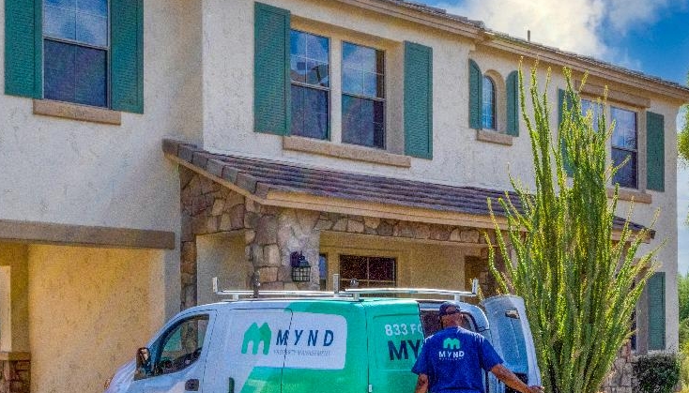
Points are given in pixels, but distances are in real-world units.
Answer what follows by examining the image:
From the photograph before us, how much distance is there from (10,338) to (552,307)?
918 cm

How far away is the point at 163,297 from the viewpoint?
48.3 feet

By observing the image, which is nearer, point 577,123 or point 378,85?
point 577,123

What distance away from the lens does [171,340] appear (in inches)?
444

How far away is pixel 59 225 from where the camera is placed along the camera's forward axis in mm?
13644

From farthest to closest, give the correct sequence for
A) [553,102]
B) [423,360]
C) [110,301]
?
[553,102]
[110,301]
[423,360]

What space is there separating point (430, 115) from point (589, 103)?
156 inches

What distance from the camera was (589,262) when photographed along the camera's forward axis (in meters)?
12.9

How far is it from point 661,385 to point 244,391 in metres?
10.9

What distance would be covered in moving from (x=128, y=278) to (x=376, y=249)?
13.4 ft

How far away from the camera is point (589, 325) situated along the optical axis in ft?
42.5

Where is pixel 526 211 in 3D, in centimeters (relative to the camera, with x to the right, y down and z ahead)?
(261, 21, 1519)

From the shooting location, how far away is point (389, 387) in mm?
8750

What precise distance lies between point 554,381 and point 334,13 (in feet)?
21.3

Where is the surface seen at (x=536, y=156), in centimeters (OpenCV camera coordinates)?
(242, -51, 1331)

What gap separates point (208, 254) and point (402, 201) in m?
2.71

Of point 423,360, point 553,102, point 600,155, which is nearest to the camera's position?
point 423,360

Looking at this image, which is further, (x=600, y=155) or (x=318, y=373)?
(x=600, y=155)

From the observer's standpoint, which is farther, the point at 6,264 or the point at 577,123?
the point at 6,264

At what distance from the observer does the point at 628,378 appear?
58.0 feet

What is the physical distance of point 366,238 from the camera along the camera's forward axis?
1702 centimetres

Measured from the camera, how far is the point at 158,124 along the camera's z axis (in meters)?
14.7

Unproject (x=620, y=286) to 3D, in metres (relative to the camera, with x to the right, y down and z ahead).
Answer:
(3.45, 1.12, 13.05)
